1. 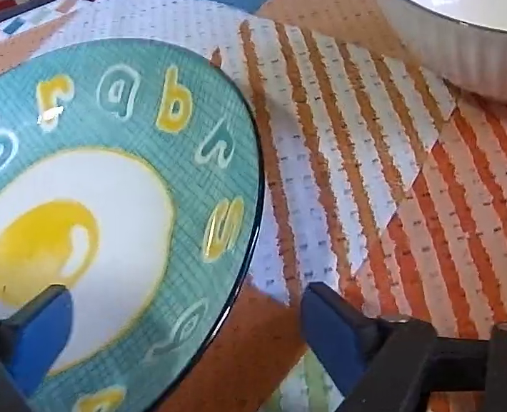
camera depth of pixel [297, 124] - 22.0 cm.
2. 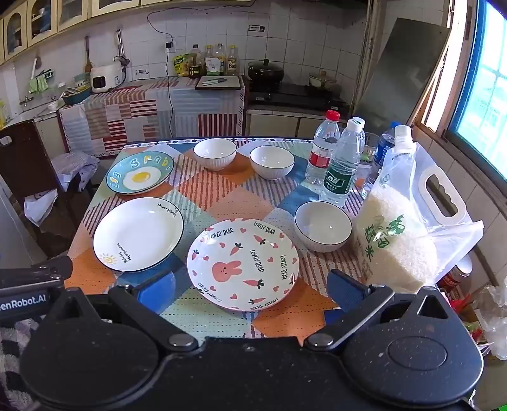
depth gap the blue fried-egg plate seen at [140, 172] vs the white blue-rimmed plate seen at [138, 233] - 15.1 cm.
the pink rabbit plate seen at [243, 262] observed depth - 43.8 cm.
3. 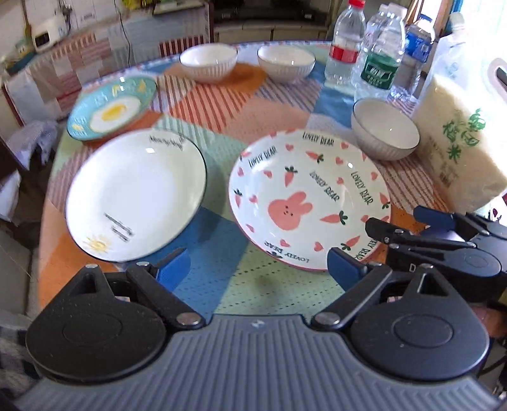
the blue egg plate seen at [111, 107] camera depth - 39.6 cm.
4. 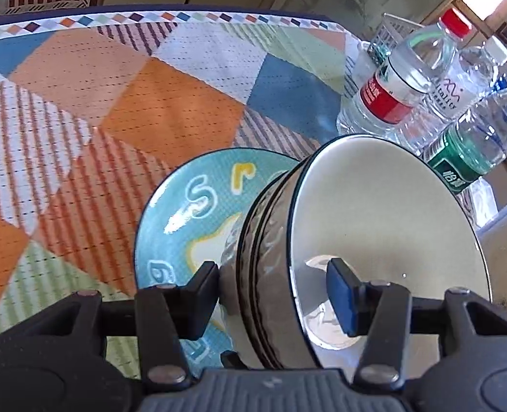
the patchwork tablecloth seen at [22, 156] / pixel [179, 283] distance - 17.4 cm.
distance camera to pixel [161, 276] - 23.1 cm.
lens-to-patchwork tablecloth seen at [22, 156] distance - 26.2 cm.
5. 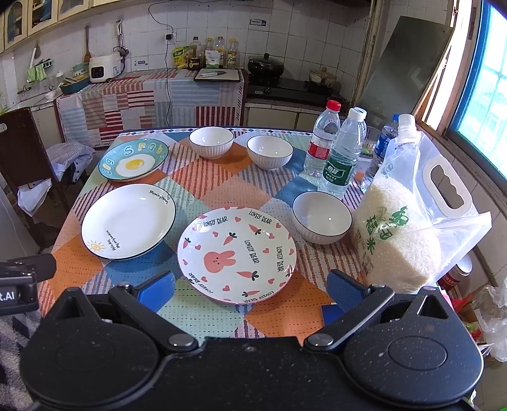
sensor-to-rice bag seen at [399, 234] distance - 30.3 cm.
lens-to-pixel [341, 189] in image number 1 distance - 19.6 cm.
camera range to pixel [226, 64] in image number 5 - 146.5 cm.
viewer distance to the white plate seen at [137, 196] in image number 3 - 28.6 cm.
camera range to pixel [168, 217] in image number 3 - 26.8 cm.
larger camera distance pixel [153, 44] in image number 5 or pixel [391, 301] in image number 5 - Pixel [153, 44] in image number 5.
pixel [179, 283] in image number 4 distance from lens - 24.3 cm.
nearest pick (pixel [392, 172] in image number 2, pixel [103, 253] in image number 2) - Pixel [392, 172] in image number 2.
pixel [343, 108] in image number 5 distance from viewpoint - 141.4 cm.
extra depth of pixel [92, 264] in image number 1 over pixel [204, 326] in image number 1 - 5.2 cm.
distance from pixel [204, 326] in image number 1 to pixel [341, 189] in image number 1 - 8.0 cm.
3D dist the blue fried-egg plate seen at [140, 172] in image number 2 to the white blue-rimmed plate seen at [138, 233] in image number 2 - 23.6 cm.
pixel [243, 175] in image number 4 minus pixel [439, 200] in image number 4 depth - 14.2 cm.
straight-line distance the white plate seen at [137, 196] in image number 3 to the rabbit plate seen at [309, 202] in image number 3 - 22.4 cm.
